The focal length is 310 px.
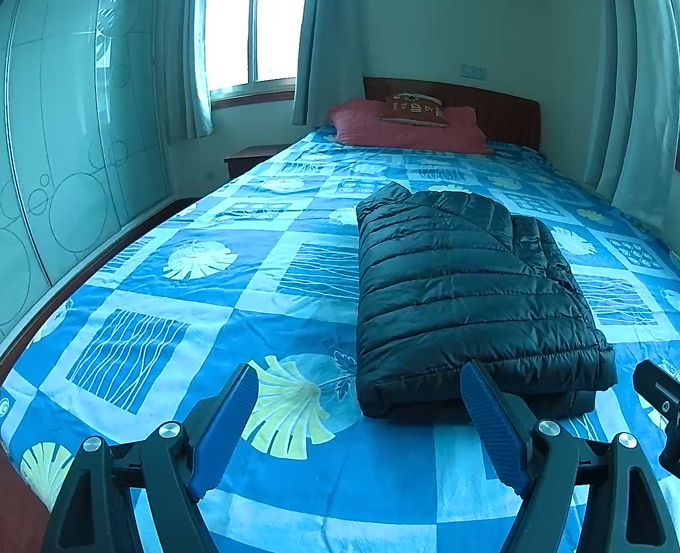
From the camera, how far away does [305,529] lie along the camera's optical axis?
0.167 meters

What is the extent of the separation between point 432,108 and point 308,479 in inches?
66.75

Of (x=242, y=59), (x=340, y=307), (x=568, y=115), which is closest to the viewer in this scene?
(x=340, y=307)

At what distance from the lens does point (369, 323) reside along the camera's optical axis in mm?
272

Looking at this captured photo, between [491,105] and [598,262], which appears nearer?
[598,262]

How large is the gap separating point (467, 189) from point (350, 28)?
1455 mm

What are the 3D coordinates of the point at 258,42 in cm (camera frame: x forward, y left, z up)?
(175.3, 65.1, 177.7)

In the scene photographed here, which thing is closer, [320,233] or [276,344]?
[276,344]

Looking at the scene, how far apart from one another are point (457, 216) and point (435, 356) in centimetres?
23.8

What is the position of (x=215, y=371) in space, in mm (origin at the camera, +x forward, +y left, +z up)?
(299, 136, -100)

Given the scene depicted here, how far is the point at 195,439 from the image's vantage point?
71mm

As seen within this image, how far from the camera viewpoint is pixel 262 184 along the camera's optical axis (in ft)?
2.872

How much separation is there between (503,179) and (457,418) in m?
0.994

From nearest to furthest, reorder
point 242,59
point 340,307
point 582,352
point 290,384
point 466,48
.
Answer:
1. point 582,352
2. point 290,384
3. point 340,307
4. point 466,48
5. point 242,59

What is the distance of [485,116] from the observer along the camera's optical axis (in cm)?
157.6

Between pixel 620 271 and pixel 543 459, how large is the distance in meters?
0.678

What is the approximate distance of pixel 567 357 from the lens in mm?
187

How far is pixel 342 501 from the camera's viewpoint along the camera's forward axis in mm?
188

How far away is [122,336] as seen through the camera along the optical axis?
0.333m

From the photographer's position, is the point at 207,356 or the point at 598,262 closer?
the point at 207,356

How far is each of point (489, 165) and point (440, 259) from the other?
1.098 meters

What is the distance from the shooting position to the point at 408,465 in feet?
0.695

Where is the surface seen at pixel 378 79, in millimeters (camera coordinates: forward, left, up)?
(1634, -221, 1246)
